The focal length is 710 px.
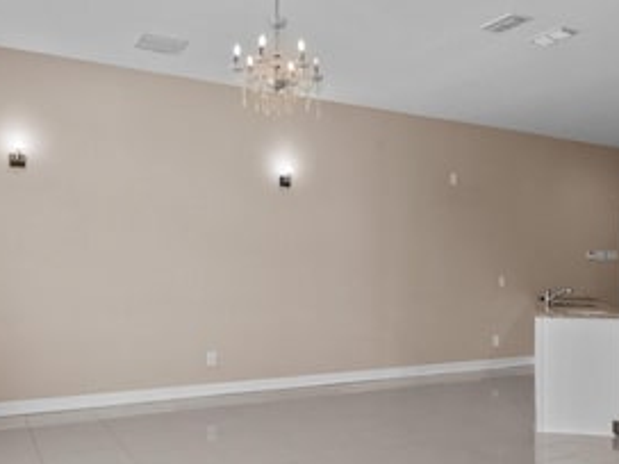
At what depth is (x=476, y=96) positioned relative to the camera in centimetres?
758

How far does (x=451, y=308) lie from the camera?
8635 millimetres

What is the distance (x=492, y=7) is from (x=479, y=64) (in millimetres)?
1425

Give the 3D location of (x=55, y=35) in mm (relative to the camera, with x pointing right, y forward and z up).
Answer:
(-2031, 5977, 1599)

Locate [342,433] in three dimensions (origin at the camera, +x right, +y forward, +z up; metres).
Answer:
(0.28, 5.67, -1.60)

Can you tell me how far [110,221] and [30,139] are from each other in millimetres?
973

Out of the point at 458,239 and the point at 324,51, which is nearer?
the point at 324,51

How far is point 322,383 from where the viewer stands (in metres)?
7.72

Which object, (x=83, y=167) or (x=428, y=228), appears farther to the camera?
(x=428, y=228)

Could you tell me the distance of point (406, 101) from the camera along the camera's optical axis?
7902mm

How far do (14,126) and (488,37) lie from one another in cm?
410

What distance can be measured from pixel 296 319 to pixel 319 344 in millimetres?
402

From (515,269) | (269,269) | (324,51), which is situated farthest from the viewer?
(515,269)

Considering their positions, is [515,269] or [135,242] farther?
[515,269]

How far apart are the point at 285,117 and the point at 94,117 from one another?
1.96 meters

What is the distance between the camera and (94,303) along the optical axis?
262 inches

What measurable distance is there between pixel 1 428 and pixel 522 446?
4089 mm

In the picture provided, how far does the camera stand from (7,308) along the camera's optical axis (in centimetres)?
636

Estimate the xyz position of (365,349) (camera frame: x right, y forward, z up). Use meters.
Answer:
(0.66, 8.05, -1.32)

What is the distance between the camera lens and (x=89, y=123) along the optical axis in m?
6.68

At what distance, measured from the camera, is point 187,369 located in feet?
23.1

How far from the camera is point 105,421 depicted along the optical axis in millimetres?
6148

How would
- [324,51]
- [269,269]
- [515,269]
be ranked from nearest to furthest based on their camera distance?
[324,51]
[269,269]
[515,269]
